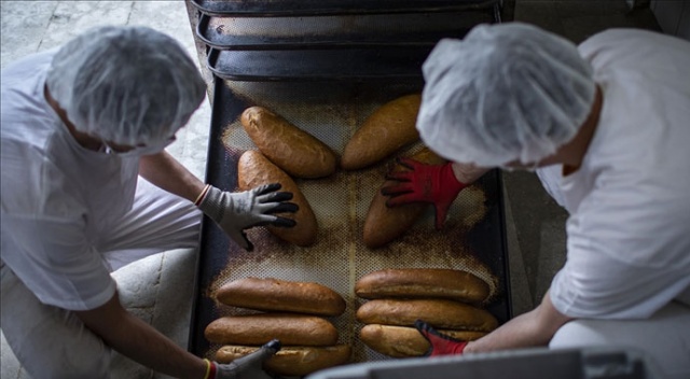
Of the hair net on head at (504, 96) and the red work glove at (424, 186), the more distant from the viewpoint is the red work glove.
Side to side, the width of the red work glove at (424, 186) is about 0.12m.
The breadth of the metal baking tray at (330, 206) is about 0.60m.
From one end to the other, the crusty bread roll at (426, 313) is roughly 0.25m.
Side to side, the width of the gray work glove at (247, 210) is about 0.11m.
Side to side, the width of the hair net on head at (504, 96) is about 0.26m.
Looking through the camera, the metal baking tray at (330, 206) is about 2.15m away.
